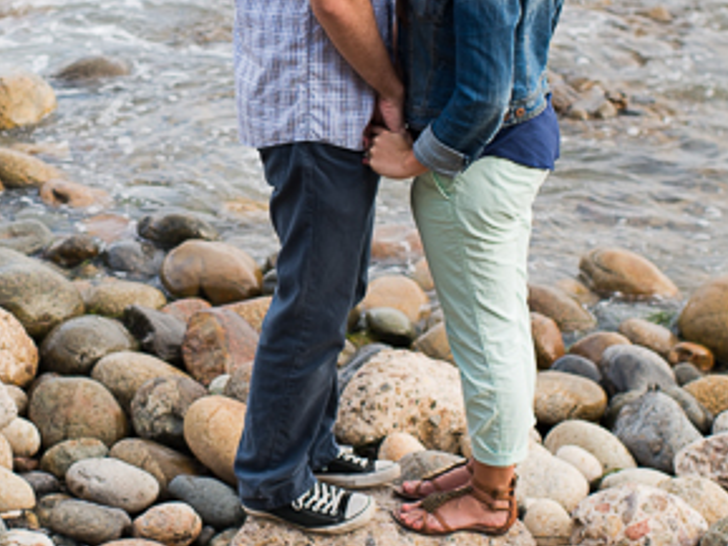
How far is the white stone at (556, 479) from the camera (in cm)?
425.0
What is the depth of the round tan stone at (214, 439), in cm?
452.3
